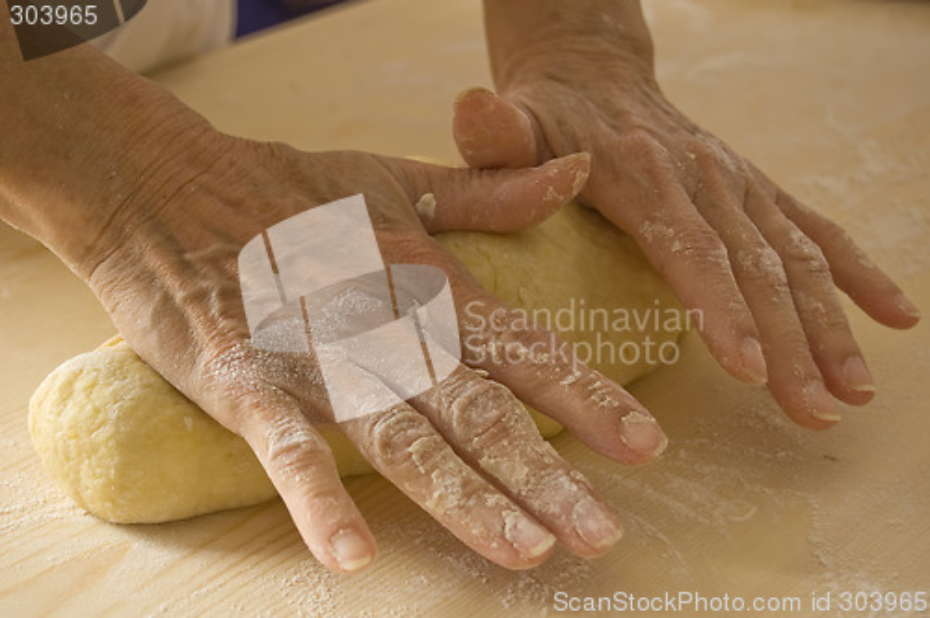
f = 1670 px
The actual length of the pale yellow dough @ (214,468) is close to twenty centimetres.
A grasp on the pale yellow dough @ (214,468) requires a jaw opening of about eight centimetres.
